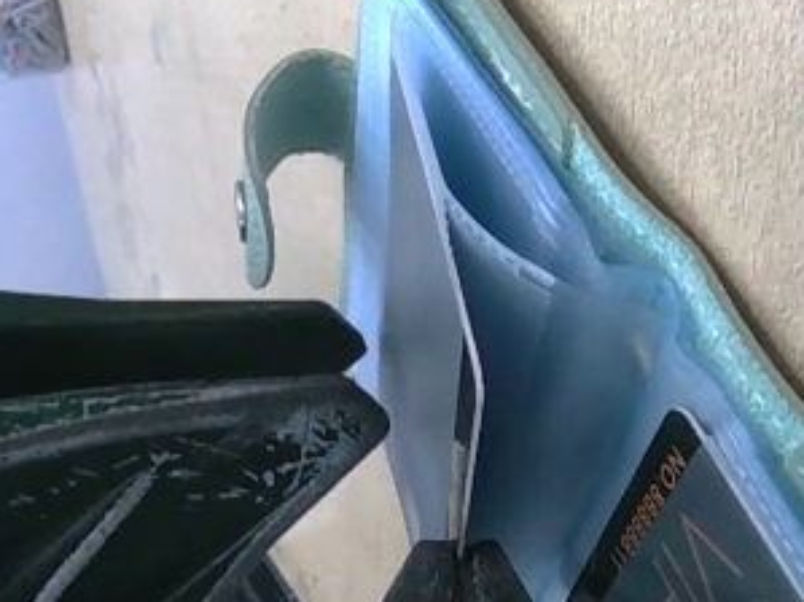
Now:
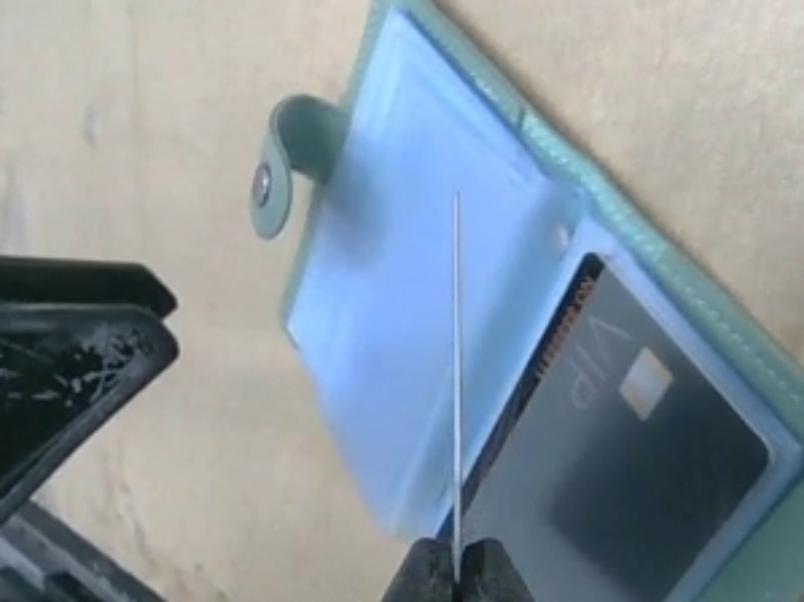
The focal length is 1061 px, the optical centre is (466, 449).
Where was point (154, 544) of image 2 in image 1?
hidden
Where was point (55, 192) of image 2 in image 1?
[145, 113]
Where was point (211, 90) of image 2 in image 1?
[245, 23]
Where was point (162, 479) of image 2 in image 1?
hidden
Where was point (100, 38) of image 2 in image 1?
out of view
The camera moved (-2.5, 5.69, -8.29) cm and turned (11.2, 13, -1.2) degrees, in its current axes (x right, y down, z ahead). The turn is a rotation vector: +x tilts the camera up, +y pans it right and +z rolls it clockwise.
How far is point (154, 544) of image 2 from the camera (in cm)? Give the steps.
Same point in image 1: hidden, so can't triangulate
Depth ~ 41.5 cm
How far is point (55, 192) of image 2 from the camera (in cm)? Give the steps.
Same point in image 1: (145, 113)
Lens distortion: small
Without the rotation = (145, 113) rotated by (-11.2, -13, 1.2) degrees = (-115, 300)
Shift in x = -115 - 55 = -170 px
Pixels from centre = -115 - 466 = -581 px
Depth = (focal length * move right - pixels from centre * move ahead) / shift = (1061 * (-2.5) - (-581) * (-8.29)) / (-170) = (-2652.5 - 4816.49) / (-170) = -7468.99 / (-170) = 43.9 cm
